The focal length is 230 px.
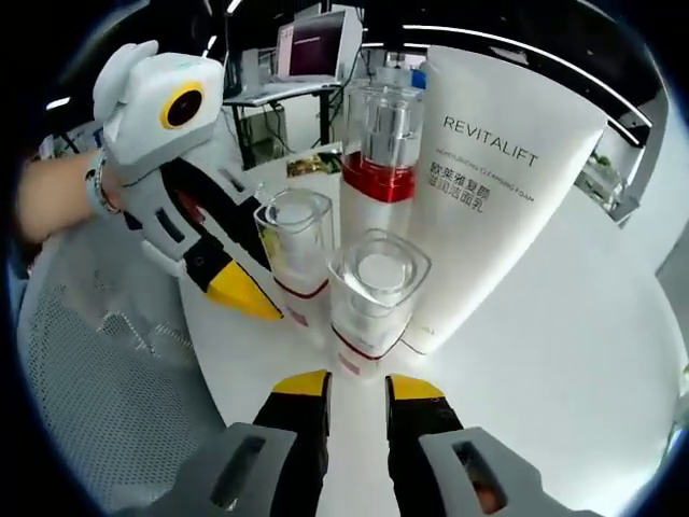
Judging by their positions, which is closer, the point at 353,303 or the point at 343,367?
the point at 353,303

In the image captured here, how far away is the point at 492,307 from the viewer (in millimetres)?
201

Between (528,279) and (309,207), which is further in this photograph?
(528,279)

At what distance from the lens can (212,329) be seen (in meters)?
0.172

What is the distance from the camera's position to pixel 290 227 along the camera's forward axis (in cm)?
8.1

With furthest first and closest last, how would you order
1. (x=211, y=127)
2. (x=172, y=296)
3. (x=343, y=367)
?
(x=172, y=296) → (x=343, y=367) → (x=211, y=127)

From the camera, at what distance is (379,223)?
10.7 centimetres

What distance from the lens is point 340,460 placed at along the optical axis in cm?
11.5

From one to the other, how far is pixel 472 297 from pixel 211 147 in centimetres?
18.4

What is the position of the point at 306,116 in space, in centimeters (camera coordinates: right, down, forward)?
(-43.2, -125.2, 152.6)

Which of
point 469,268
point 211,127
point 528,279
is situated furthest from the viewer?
point 528,279

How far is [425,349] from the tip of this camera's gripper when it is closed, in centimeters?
3.2

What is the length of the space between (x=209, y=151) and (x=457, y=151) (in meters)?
0.153

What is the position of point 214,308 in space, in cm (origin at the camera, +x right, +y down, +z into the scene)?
(-13.9, 3.8, 18.6)

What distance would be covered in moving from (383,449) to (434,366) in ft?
0.251

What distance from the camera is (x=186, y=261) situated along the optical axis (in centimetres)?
9.7

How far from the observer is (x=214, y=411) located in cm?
12.7

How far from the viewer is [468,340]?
178 mm

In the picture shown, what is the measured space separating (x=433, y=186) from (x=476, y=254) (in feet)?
0.096

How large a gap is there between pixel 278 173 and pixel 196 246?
0.976 feet

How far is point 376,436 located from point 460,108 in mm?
185

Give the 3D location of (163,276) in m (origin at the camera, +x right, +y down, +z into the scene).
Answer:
(-0.239, 0.008, 0.202)

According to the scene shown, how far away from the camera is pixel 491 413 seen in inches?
5.30

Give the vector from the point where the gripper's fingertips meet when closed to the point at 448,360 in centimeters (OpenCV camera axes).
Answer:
(6.2, 1.9, 3.9)

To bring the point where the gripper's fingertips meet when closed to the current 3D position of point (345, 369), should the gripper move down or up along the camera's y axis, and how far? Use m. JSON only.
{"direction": "down", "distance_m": 0.021}

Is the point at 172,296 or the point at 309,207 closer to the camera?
the point at 309,207

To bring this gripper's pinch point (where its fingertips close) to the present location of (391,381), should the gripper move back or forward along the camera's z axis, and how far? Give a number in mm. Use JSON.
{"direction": "back", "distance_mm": 23}
